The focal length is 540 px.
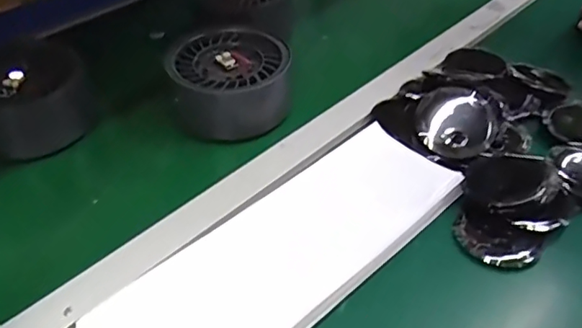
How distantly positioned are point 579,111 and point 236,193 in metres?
0.403

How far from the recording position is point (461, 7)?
118.3 cm

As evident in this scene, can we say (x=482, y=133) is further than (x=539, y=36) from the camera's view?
No

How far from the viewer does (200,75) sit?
0.588 metres

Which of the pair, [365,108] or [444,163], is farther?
[365,108]

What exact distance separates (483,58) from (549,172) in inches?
9.06

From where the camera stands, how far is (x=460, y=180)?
52.3cm

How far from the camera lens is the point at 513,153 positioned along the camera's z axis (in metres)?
0.558

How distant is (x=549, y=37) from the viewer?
749 mm

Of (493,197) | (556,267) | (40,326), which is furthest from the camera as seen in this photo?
(556,267)

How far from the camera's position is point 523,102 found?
63.2 cm

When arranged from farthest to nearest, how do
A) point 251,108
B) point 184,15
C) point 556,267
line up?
1. point 184,15
2. point 556,267
3. point 251,108

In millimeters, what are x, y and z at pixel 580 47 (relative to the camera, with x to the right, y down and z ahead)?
(395, -158, 740)

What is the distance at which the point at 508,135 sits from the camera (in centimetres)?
58.5

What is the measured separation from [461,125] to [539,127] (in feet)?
0.335

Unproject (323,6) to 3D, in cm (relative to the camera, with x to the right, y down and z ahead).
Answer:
(7.8, -37.5, 129.0)

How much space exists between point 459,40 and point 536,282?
34.2 centimetres

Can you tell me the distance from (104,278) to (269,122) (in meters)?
0.276

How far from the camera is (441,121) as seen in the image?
568 millimetres

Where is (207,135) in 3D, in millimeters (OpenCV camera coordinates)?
(-95, -33, 613)

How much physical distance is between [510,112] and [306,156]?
236 mm

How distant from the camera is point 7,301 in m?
0.813

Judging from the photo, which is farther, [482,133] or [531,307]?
[531,307]
